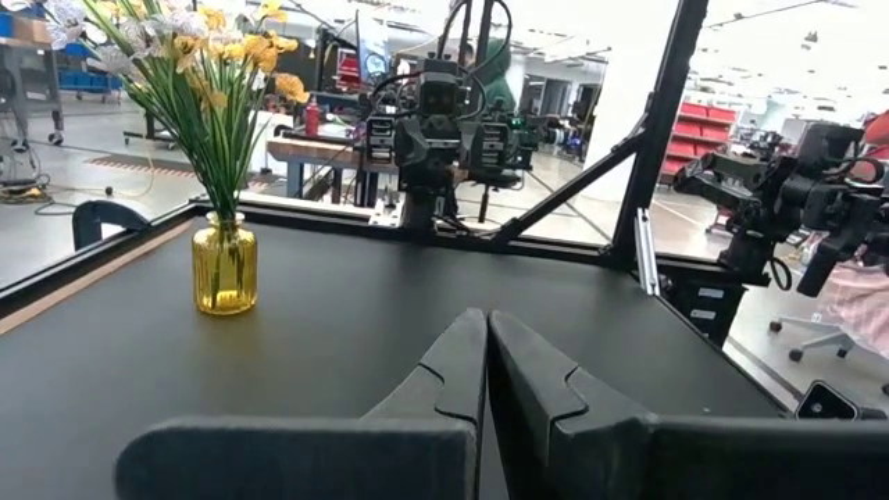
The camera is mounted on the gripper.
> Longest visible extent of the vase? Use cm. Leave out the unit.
10.0
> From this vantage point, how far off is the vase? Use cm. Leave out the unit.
45.2
